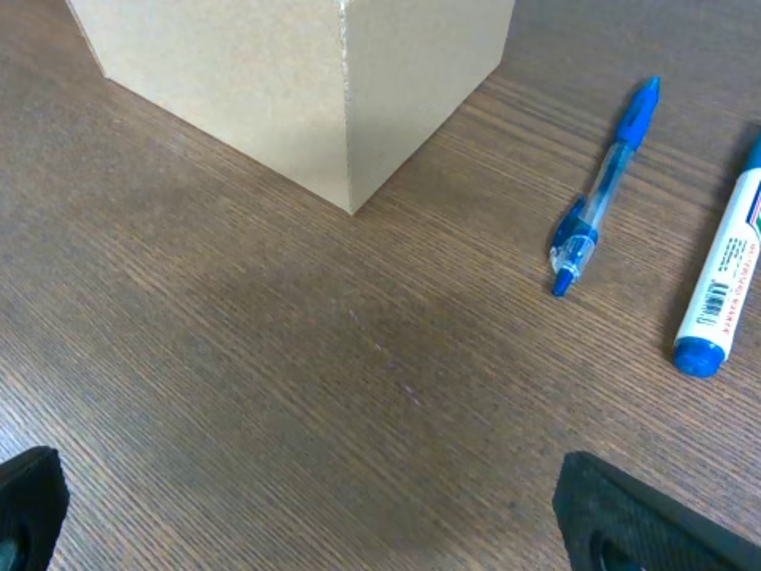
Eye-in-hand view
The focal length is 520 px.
Camera distance of the blue marker near (703,346)?
(A) 11.6 in (B) 4.2 in (C) 19.2 in (D) 7.0 in
D
Should the hand be moved left or right to match up with the blue marker near (703,346)?
(A) right (B) left
A
